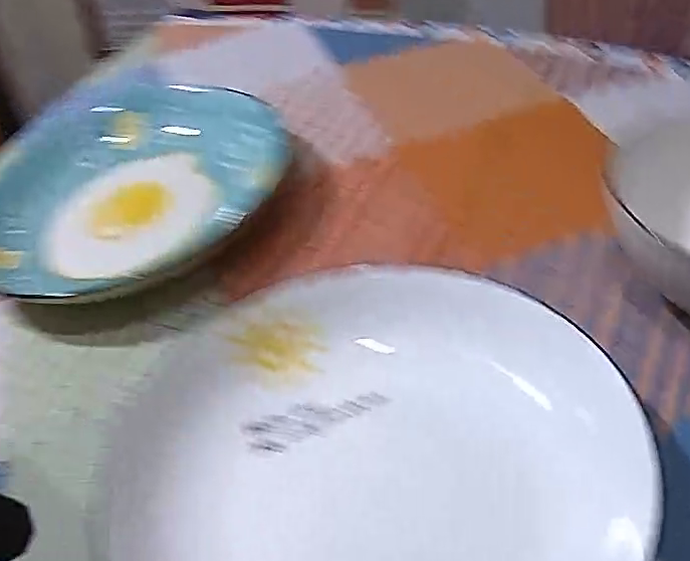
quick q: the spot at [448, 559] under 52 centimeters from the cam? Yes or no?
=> Yes.
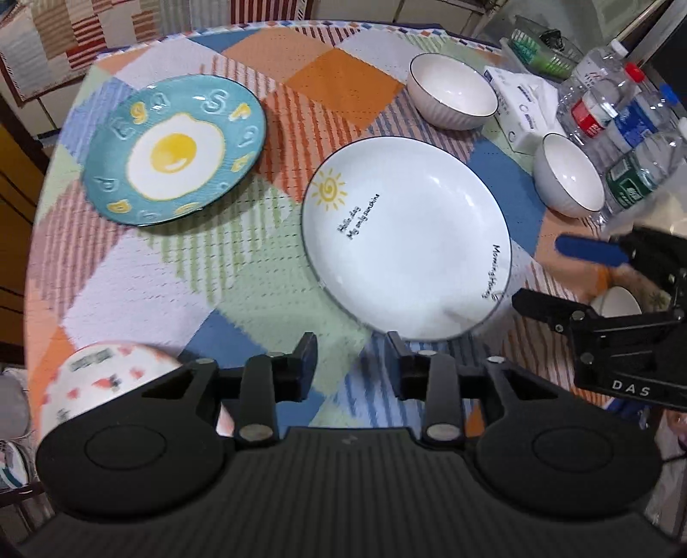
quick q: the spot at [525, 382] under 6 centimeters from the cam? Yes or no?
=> No.
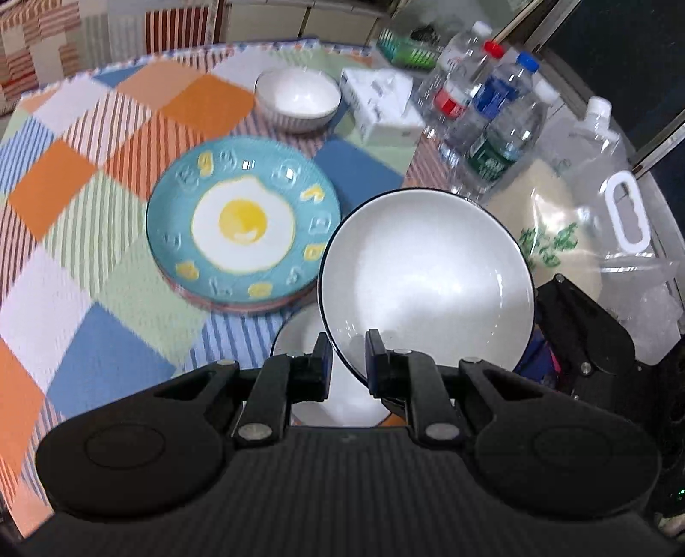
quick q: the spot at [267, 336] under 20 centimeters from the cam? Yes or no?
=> No.
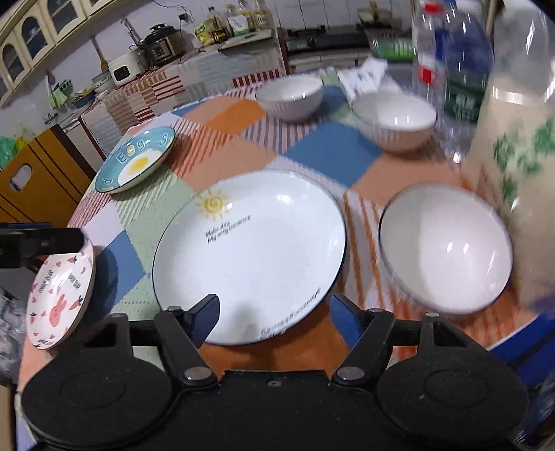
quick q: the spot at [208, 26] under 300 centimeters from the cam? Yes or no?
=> Yes.
